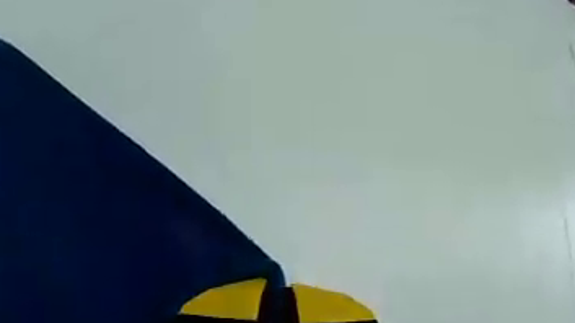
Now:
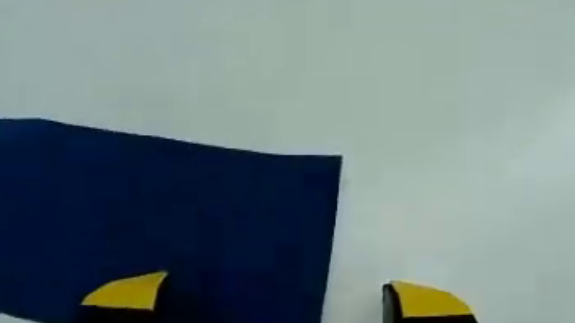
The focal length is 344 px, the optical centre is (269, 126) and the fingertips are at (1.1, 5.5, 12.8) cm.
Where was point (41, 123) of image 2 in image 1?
[1, 44]
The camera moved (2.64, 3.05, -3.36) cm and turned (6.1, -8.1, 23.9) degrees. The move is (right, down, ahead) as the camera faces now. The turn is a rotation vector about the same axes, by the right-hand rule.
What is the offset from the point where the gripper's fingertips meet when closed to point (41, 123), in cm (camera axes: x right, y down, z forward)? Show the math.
In image 1: (1, 44)
Lens distortion: too large to triangulate
Estimated depth ~ 17.7 cm
Right of the camera ~ -14.0 cm
Down from the camera ~ -0.2 cm
From the fingertips = (right, down, depth) - fingertips = (-14.0, -0.2, 17.7) - (1.1, 5.5, 12.8) = (-15.1, -5.7, 4.9) cm
Would the fingertips close on that exact spot? no
